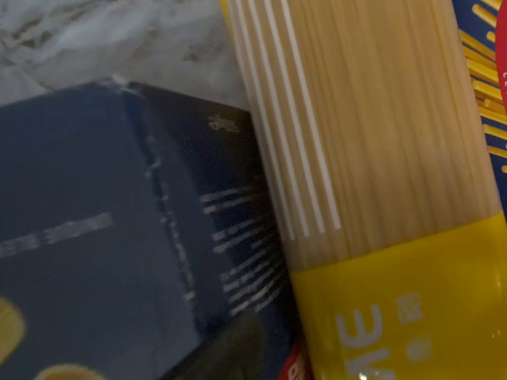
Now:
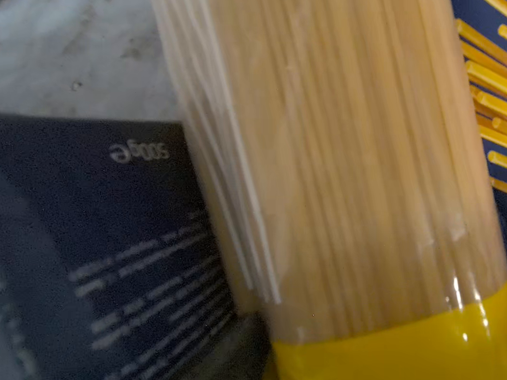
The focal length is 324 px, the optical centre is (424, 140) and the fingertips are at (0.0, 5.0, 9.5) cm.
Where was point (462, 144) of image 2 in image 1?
[465, 110]
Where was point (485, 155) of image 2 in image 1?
[481, 123]
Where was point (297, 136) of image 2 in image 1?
[357, 108]
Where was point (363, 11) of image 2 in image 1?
[398, 21]
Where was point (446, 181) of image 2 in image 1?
[453, 137]
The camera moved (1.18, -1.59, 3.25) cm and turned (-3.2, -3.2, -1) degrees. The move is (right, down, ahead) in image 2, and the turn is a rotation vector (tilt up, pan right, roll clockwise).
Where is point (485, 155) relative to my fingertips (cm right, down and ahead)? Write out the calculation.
Match in image 1: (481, 123)
Lens distortion: small
Without the rotation = (481, 123) rotated by (3.2, 3.2, 1) degrees = (501, 106)
Parallax in y = 106 - 155 = -49 px
Pixels from centre = 106 - 140 = -34 px
Depth = (focal length * move down - pixels from centre * move ahead) / parallax = (324 * (-1.59) - (-34) * 3.25) / (-49) = (-515.16 - (-110.5)) / (-49) = -404.66 / (-49) = 8.3 cm
Right of the camera = (x - centre x) * depth / focal length = (485 - 424) * 8.3 / 324 = 1.6 cm
Down from the camera = (y - centre y) * depth / focal length = (155 - 140) * 8.3 / 324 = 0.4 cm
From the fingertips = (right, down, depth) - fingertips = (1.6, 0.4, 8.3) - (0.0, 5.0, 9.5) = (1.6, -4.6, -1.2) cm
Between the fingers? no
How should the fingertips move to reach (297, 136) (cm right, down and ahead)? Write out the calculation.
Match in image 1: (357, 108)
Lens distortion: small
Without the rotation = (357, 108) rotated by (3.2, 3.2, 1) degrees = (376, 89)
Parallax in x = 376 - 297 = 79 px
Pixels from centre = 376 - 424 = -48 px
Depth = (focal length * move right - pixels from centre * move ahead) / parallax = (324 * 1.18 - (-48) * 3.25) / 79 = (382.32 - (-156)) / 79 = 538.32 / 79 = 6.8 cm
Right of the camera = (x - centre x) * depth / focal length = (297 - 424) * 6.8 / 324 = -2.7 cm
Down from the camera = (y - centre y) * depth / focal length = (136 - 140) * 6.8 / 324 = -0.1 cm
From the fingertips = (right, down, depth) - fingertips = (-2.7, -0.1, 6.8) - (0.0, 5.0, 9.5) = (-2.7, -5.1, -2.7) cm
Between the fingers? no
